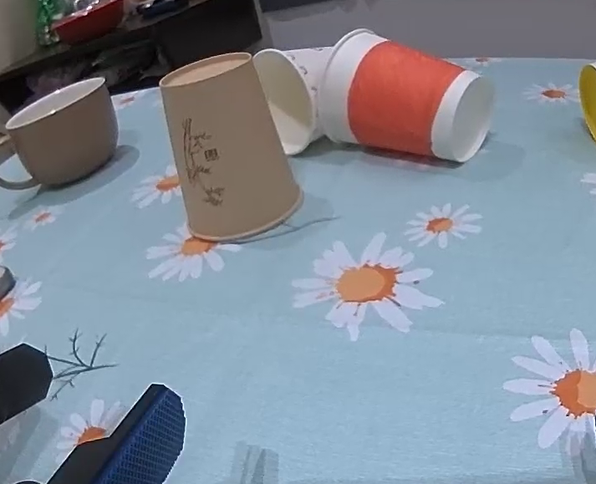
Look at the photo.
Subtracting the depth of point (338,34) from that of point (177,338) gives -80.6 cm.
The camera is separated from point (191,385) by 19.3 cm.
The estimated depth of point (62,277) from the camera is 28.9 cm.
